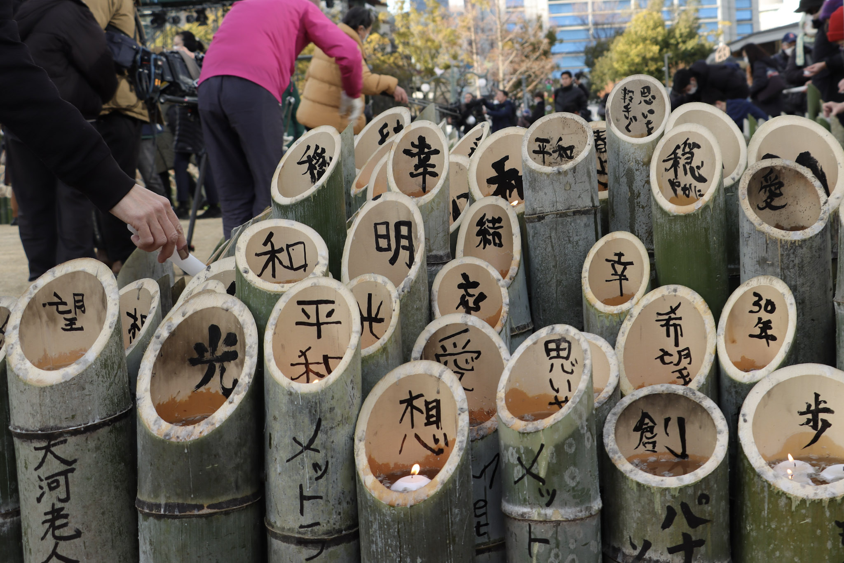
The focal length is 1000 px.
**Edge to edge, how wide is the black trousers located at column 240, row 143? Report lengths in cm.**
Around 35cm.

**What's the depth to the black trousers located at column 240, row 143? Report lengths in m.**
Around 4.66m.

